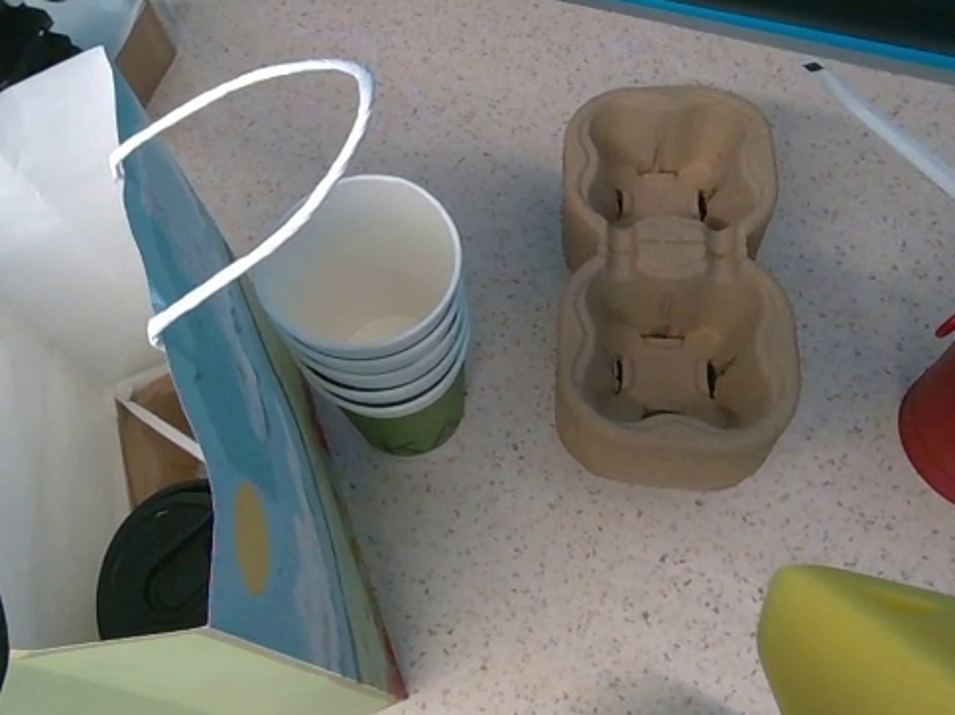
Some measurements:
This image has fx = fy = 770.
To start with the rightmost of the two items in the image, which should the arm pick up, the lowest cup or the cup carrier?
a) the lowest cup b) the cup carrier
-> b)
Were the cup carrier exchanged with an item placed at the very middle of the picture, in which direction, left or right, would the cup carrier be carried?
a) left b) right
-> a)
